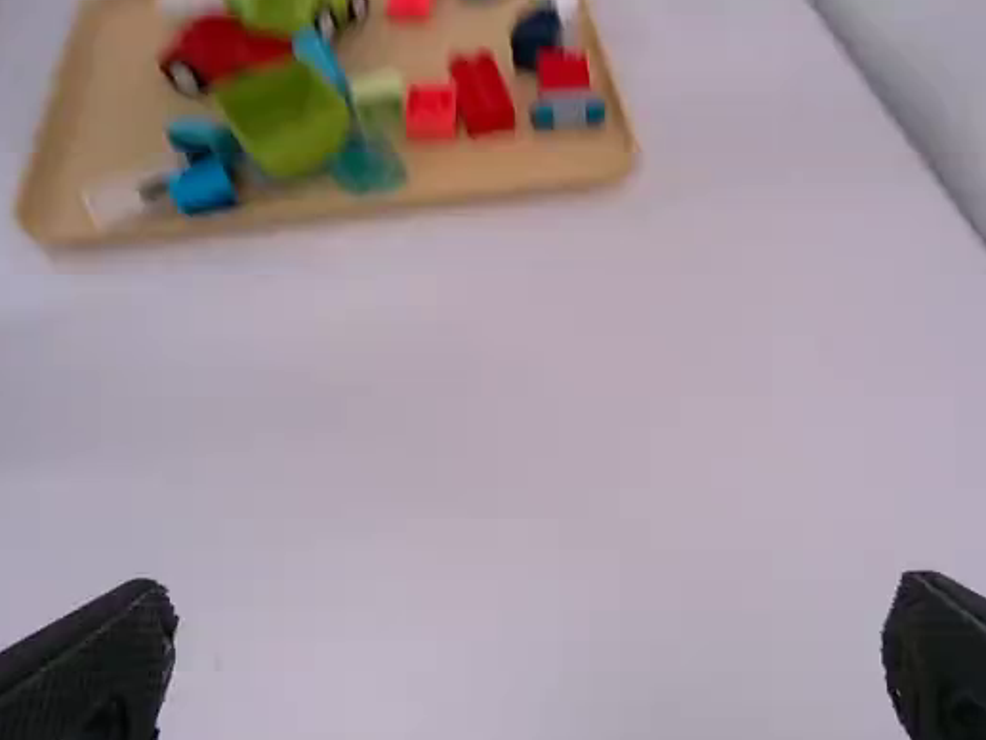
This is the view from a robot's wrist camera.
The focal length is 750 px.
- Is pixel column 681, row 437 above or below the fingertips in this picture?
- Pixel column 681, row 437 appears above the fingertips in the picture.
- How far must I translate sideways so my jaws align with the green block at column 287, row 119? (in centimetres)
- About 15.6 centimetres left.
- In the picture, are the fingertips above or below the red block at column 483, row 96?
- The fingertips appear below the red block at column 483, row 96 in the picture.
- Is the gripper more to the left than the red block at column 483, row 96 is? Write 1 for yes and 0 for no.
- 0
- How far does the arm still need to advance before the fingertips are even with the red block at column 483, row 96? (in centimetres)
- 43.2 centimetres more.
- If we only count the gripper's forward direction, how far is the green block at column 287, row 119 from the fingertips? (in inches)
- 16.3 inches from the fingertips.
